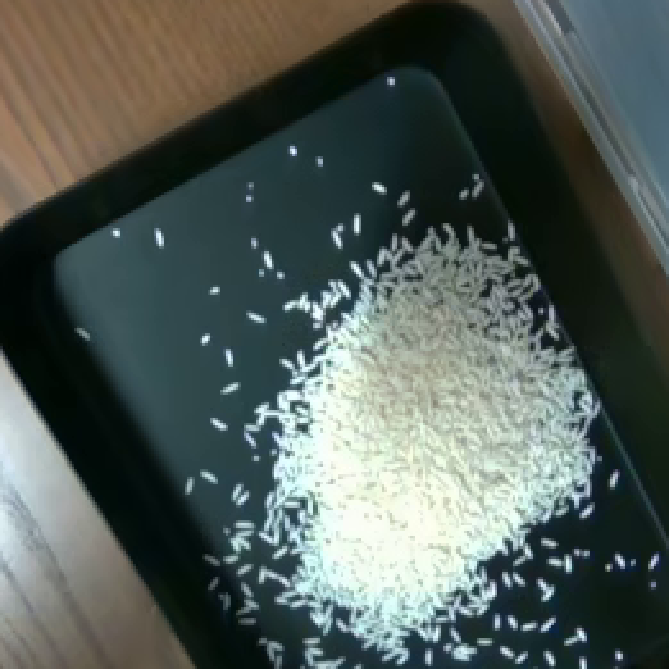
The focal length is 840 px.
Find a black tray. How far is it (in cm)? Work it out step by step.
Location: (403, 106)
Edges: (151, 590), (634, 326)
Apparent size = √((634 - 151)² + (590 - 326)²) = 550 px
Actual size ≈ 19.8 cm
Depth = focal length × actual size / apparent size = 840 × 19.8 / 550 = 30.2 cm
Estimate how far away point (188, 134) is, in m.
0.268
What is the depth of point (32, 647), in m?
0.313
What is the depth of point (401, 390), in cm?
31.1
